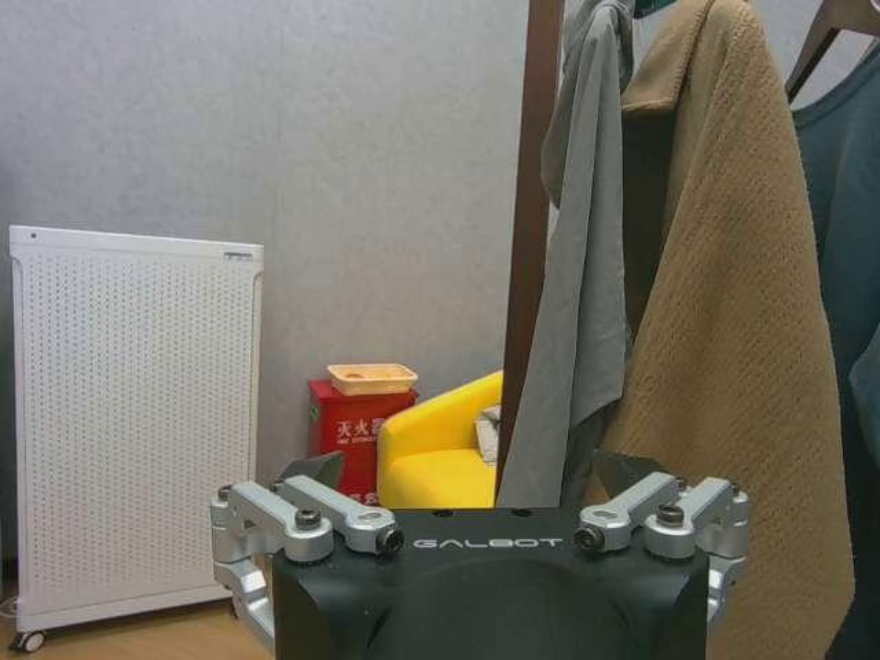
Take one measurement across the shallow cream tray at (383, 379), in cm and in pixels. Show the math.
True size: about 24.0 cm
Edges: (330, 379), (417, 379)
Size in the image = 417 - 330 = 87 px
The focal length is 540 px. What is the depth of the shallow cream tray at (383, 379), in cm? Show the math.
Depth = focal length * true size / size in the image = 540 * 24.0 / 87 = 149.0 cm
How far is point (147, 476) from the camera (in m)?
1.182
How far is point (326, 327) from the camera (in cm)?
150.9
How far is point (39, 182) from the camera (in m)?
1.196
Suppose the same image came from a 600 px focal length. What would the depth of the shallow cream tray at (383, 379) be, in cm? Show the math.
Depth = focal length * true size / size in the image = 600 * 24.0 / 87 = 165.5 cm
